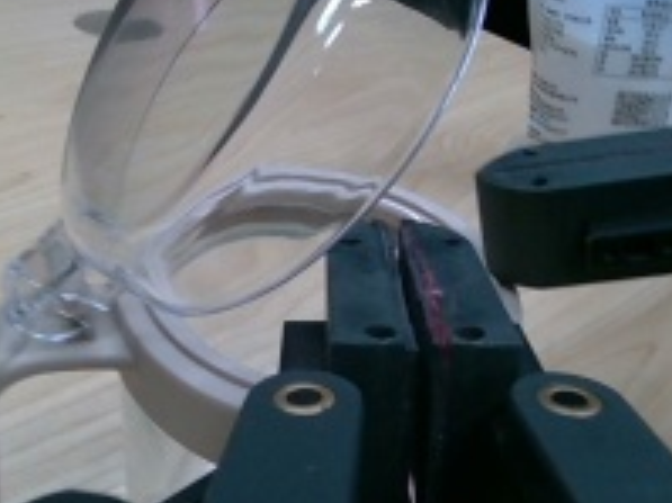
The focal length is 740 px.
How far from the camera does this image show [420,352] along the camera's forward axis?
0.081 m

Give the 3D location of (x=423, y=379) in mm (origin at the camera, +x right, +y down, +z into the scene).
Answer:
(10, 14, 81)

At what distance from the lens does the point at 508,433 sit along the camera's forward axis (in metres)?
0.072

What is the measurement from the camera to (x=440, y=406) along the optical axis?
78 millimetres

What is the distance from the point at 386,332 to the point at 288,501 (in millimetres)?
28

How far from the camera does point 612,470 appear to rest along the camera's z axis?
61mm

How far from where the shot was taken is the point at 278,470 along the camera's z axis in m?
0.061

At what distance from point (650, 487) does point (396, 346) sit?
0.093 feet

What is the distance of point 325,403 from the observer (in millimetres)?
71

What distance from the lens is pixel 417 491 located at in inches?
3.25

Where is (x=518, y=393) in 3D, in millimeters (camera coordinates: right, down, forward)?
(18, 14, 72)

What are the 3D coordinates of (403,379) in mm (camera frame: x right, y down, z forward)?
(7, 14, 78)

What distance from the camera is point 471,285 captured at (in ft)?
0.301

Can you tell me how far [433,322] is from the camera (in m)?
0.082
